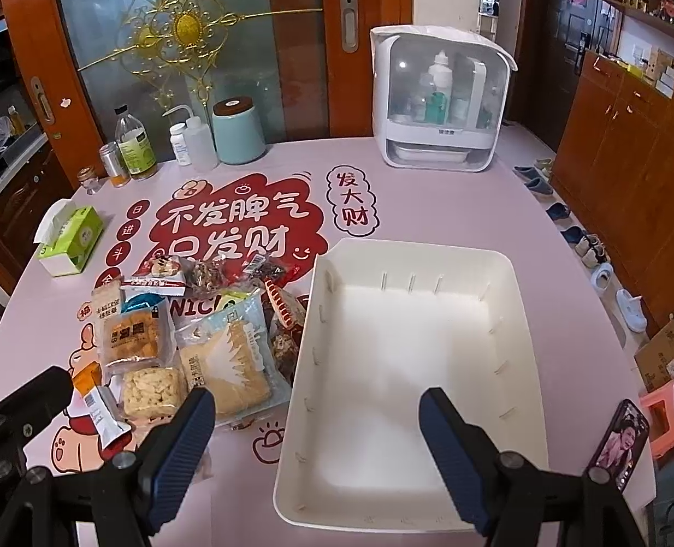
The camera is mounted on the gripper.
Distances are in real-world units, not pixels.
Q1. Measure point x=372, y=429 to point x=218, y=245, straight line. Reply in plain English.
A1. Looks like 37.5 centimetres.

Q2. Is point x=539, y=441 farther from the camera than point x=372, y=429, or is it the other way around? Reply in plain English.
A2. Point x=372, y=429, by depth.

Q3. Please tell me the depth of point x=218, y=245 as seen from the camera. Reply in plain English.
A3. Point x=218, y=245 sits about 53.1 centimetres away.

Q4. Straight-line distance, point x=377, y=540 to point x=360, y=276? Reply in plain English.
A4. ~32.5 centimetres

Q5. I need to know if point x=444, y=71 is closer than 100 centimetres to the camera. Reply YES or NO.
A5. YES

